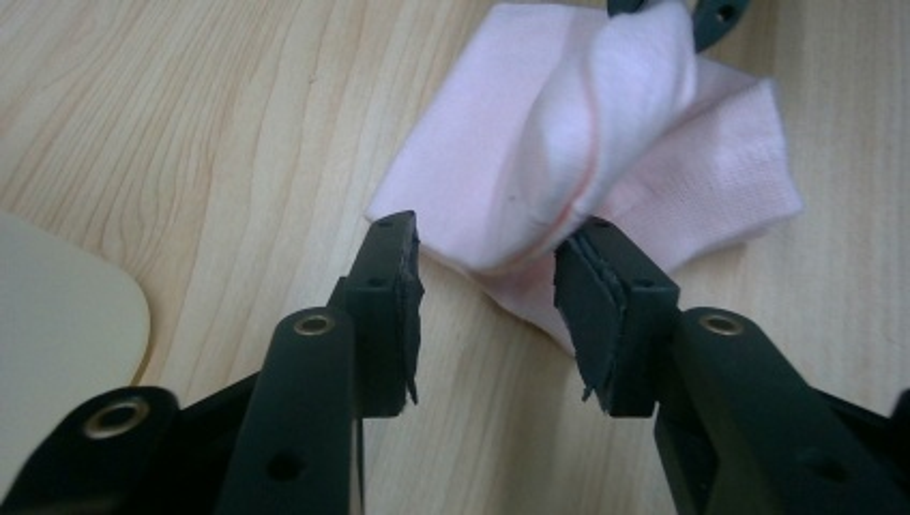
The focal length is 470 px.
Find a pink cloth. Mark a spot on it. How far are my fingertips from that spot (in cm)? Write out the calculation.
Where the fingertips would meet: at (496, 266), depth ≈ 11.2 cm
Pink cloth: at (586, 123), depth ≈ 8.1 cm
Ahead = object depth − fingertip depth = 8.1 − 11.2 = -3.1 cm
Right of the fingertips ≈ 1.3 cm
Down from the fingertips ≈ -2.6 cm
Distance = √(ahead² + right² + down²) = √((-3.1)² + 1.3² + (-2.6)²) = 4.2 cm
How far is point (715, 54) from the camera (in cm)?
14.9
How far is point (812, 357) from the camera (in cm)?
11.3
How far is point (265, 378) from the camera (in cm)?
6.2
